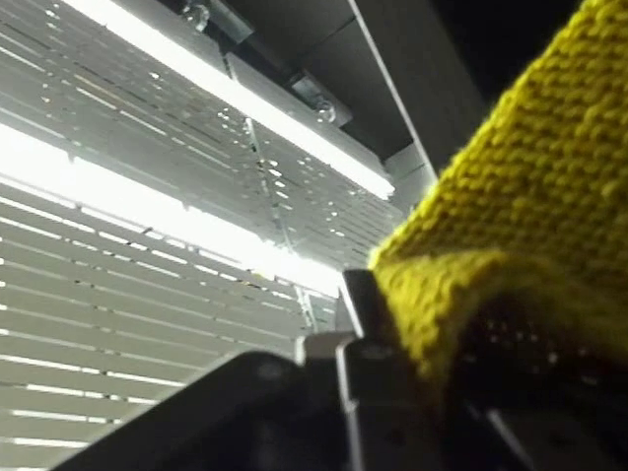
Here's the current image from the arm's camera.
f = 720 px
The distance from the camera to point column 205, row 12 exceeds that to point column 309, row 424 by 5.92m.
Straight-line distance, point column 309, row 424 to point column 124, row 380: 3.97m.
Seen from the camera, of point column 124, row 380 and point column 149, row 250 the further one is point column 149, row 250.
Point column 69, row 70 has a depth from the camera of 4.65m.
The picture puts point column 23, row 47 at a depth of 4.39m.
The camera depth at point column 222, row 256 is 4.96m.
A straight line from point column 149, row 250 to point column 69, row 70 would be 1.33m long.
